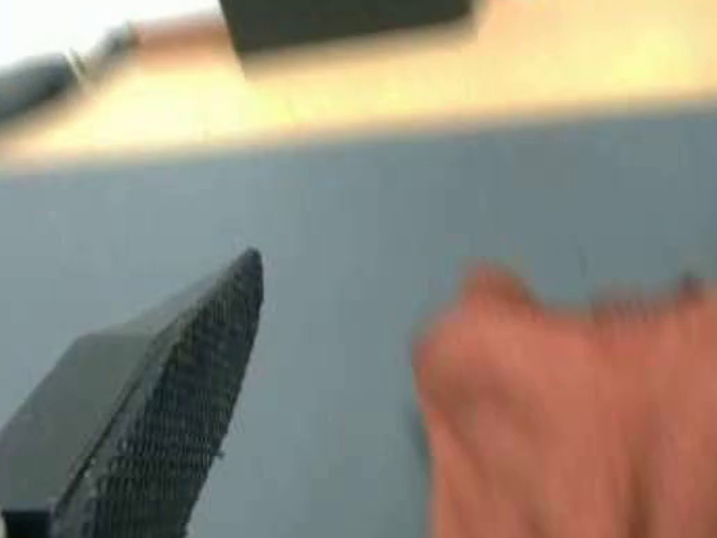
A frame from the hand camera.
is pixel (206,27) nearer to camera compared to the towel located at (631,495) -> No.
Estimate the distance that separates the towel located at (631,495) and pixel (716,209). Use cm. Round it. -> Roughly 18 centimeters in a straight line.
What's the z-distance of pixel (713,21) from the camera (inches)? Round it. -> I'd estimate 18 inches.
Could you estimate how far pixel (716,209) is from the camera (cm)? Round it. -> I'd estimate 31 centimeters.
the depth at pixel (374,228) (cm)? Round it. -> I'd say 39 centimeters.
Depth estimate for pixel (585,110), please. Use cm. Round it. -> 42 centimeters from the camera.
